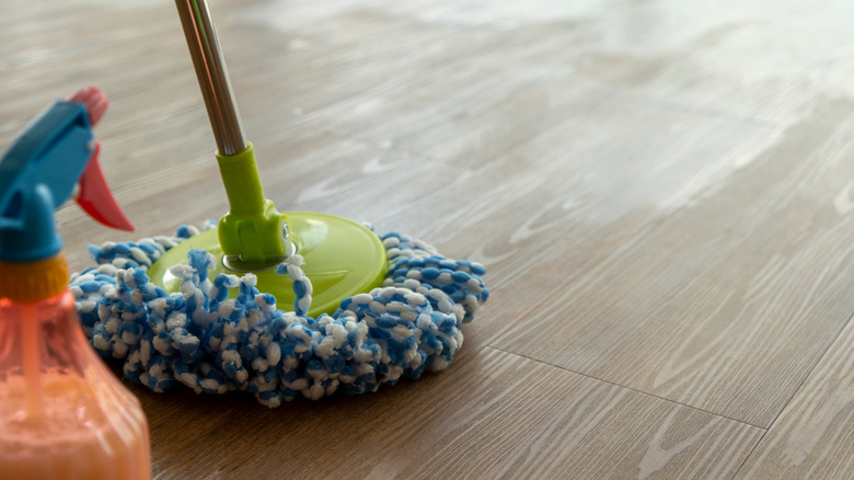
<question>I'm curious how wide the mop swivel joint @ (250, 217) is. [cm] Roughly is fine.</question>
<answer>4 cm.</answer>
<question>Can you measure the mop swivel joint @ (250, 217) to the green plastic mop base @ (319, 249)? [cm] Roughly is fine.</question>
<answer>6 cm.</answer>
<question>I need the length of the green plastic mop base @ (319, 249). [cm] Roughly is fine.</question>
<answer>16 cm.</answer>
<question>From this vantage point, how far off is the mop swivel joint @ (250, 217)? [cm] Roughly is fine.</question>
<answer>92 cm.</answer>
